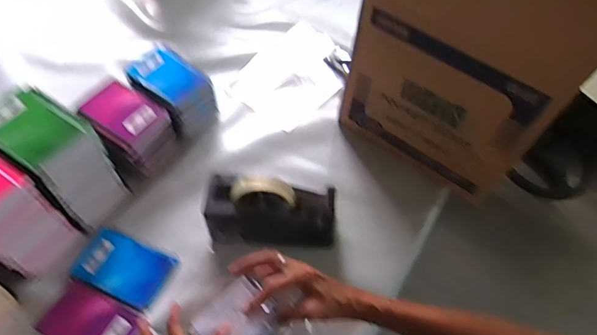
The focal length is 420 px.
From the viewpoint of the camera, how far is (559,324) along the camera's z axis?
1445 mm

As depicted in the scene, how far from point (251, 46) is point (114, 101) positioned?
1.148 feet

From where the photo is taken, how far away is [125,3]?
1.03 m

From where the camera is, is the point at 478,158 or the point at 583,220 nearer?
the point at 478,158

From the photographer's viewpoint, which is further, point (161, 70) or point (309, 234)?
point (161, 70)

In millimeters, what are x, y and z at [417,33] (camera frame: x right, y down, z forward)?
(162, -183, 567)

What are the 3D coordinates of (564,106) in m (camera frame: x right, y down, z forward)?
(0.326, -0.075, 0.508)

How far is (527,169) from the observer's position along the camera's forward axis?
6.129ft

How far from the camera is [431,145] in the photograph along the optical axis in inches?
27.62

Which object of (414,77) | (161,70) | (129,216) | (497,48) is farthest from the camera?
(161,70)

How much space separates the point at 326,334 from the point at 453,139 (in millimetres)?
356

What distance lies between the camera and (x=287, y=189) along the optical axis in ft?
2.02

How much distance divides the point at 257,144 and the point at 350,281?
30.8 centimetres

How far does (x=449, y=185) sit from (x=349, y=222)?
0.20 metres

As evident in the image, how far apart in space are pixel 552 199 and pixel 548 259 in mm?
465

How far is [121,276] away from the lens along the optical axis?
2.077ft

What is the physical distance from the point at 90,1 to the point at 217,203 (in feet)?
2.29

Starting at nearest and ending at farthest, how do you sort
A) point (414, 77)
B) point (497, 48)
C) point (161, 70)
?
point (497, 48) → point (414, 77) → point (161, 70)

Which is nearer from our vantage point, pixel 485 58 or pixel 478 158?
pixel 485 58

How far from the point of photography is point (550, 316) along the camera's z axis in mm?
1453

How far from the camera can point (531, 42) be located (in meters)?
0.47

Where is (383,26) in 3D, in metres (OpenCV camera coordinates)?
(0.122, -0.202, 0.595)

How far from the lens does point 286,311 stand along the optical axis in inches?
19.44
